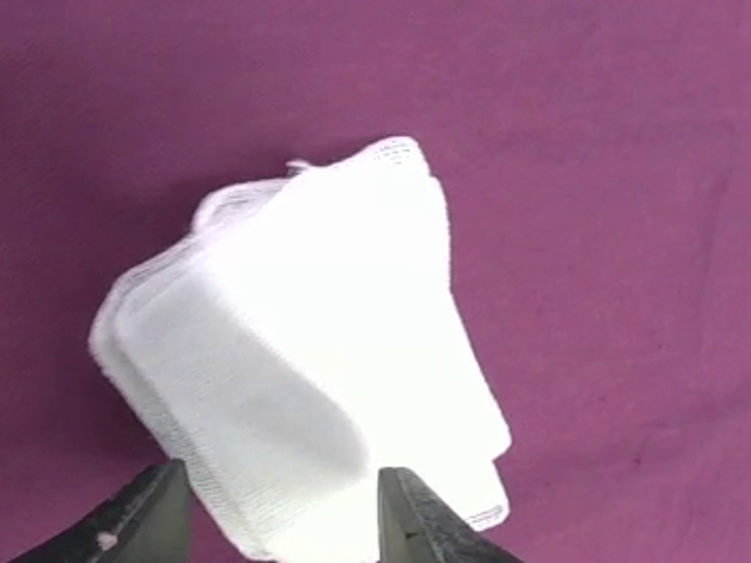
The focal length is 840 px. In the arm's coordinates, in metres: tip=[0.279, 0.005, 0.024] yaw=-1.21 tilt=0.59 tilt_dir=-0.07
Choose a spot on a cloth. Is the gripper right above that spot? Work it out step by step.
Cloth: pixel (286, 348)
Going straight down, the gripper lands at: (271, 465)
Offset right in the picture ≈ 0.002 m
Offset up in the picture ≈ 0.023 m
Picture right, in the arm's axes = (cos(yaw), sin(yaw)) = (cos(-1.21), sin(-1.21)) = (0.353, -0.936)
Picture up, in the arm's axes = (-sin(yaw), cos(yaw)) = (0.936, 0.353)
Move = offset right * picture right + offset up * picture up = 0.002 * (0.353, -0.936) + 0.023 * (0.936, 0.353) = (0.022, 0.006) m
Goal = tip + move = (0.279, 0.005) + (0.022, 0.006) = (0.301, 0.011) m
Length of the move = sqrt(0.022^2 + 0.006^2) = 0.023 m
Lined up (within 0.02 m)? 0.023 >= 0.02, so no
